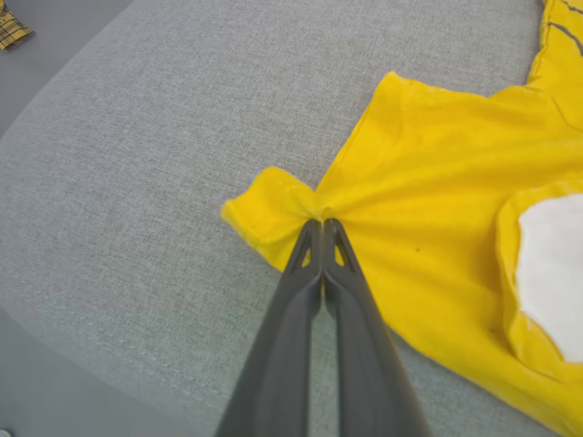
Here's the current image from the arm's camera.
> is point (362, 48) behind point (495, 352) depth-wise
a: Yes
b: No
a
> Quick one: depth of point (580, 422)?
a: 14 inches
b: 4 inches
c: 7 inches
b
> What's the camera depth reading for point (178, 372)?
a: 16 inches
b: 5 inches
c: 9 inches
b
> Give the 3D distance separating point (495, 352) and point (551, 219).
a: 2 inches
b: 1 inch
a
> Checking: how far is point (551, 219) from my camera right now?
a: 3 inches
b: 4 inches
b
